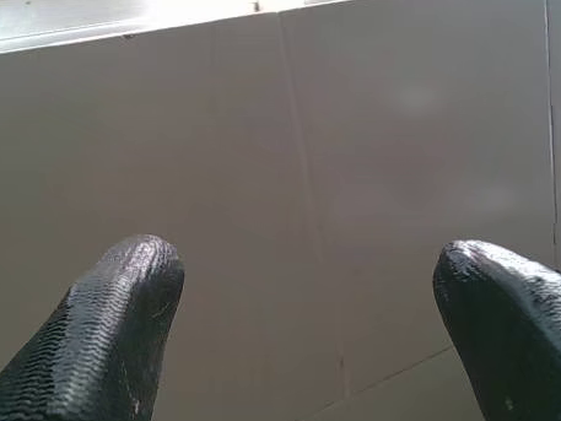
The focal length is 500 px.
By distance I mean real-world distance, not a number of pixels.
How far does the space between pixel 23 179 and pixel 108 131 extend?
42 millimetres

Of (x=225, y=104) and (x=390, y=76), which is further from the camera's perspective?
(x=390, y=76)

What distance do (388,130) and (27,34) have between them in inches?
8.24

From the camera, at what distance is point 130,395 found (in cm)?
7.0

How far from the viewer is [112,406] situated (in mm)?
63

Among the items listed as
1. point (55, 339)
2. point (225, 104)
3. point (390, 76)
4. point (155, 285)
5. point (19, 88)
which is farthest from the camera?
point (390, 76)

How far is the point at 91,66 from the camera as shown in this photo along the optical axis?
219mm

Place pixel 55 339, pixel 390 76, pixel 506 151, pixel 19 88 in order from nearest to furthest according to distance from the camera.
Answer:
pixel 55 339 → pixel 19 88 → pixel 390 76 → pixel 506 151

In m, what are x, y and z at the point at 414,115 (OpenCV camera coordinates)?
(0.078, -0.055, 0.291)

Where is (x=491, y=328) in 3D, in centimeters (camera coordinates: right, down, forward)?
(3.3, 1.9, 7.9)

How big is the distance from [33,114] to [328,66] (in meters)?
0.145

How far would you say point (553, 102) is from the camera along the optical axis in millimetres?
335

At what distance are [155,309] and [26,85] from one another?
167mm

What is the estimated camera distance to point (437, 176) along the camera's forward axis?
308 mm

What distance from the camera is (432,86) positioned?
0.959 ft

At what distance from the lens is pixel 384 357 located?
322mm

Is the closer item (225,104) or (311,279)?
(225,104)

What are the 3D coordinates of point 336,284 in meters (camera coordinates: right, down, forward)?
(0.033, 0.043, 0.295)

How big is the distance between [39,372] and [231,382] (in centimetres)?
23.4

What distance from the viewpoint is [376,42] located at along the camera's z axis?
0.272m

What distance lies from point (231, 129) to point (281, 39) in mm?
52

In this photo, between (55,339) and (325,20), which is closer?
(55,339)

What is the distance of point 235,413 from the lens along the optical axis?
0.938 ft
